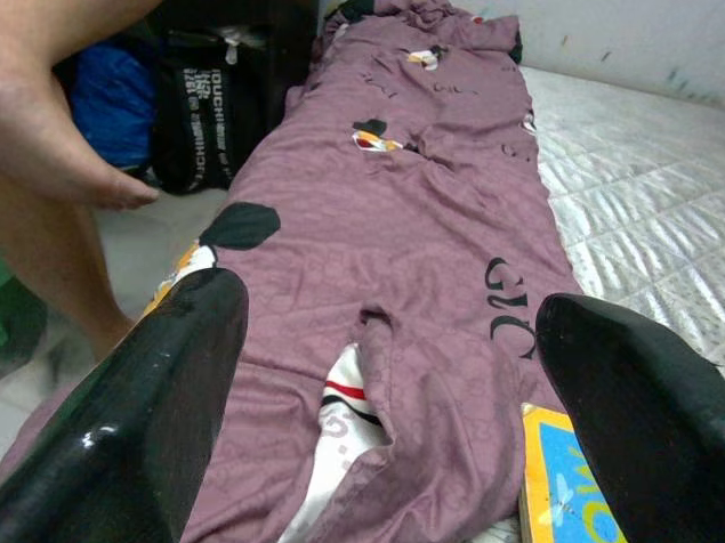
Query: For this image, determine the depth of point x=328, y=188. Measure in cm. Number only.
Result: 59.9
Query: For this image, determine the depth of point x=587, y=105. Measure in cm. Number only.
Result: 110.7
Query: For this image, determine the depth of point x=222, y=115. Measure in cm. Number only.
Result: 116.3
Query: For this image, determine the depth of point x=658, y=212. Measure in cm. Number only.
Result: 72.8
